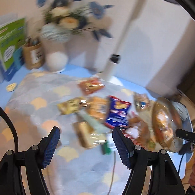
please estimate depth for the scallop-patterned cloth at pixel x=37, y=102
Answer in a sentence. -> The depth is 0.290 metres.
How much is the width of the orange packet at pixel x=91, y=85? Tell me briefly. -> About 0.076 metres.
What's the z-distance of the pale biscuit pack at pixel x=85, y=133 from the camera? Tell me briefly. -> About 0.236 metres from the camera.
